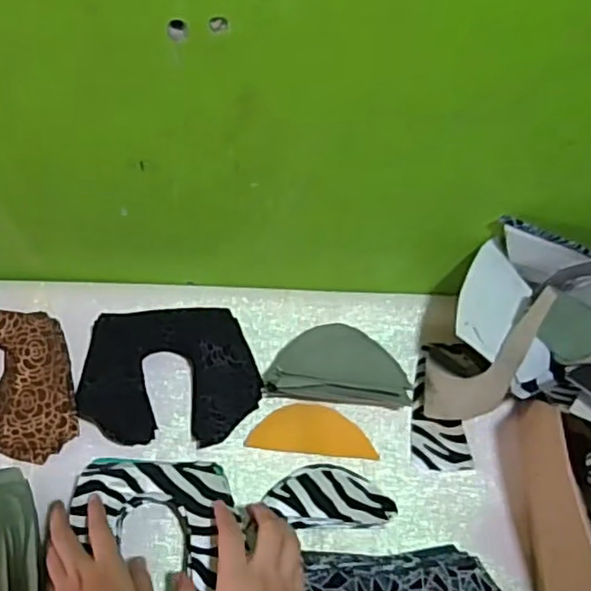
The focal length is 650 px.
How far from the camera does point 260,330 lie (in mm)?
628

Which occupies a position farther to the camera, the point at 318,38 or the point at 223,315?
the point at 223,315

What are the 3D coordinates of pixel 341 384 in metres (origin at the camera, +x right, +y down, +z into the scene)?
(0.037, 0.083, 0.592)

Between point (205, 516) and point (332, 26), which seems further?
point (205, 516)

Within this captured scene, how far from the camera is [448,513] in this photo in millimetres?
572

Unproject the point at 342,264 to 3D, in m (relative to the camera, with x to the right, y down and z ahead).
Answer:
(0.038, -0.025, 0.628)

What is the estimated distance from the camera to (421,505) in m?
0.57

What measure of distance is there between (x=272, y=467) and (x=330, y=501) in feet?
0.19

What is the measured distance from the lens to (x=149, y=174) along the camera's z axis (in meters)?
0.51

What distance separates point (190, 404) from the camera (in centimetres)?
58.7

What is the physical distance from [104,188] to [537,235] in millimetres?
352

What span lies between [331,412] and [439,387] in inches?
3.76

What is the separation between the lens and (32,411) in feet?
1.78

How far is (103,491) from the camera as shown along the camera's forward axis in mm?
505

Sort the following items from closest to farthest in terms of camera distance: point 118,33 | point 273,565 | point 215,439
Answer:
point 118,33, point 273,565, point 215,439

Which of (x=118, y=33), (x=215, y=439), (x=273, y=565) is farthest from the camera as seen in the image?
(x=215, y=439)

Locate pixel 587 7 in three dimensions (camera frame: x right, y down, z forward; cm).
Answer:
(15.8, -15.9, 43.4)

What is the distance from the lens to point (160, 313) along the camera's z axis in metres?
0.59

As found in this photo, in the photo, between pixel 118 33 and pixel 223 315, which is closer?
pixel 118 33

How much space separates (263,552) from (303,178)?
0.29 metres

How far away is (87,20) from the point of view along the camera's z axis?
0.40m

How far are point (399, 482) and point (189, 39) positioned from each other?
0.39m

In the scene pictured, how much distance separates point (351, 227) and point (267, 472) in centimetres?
22.4
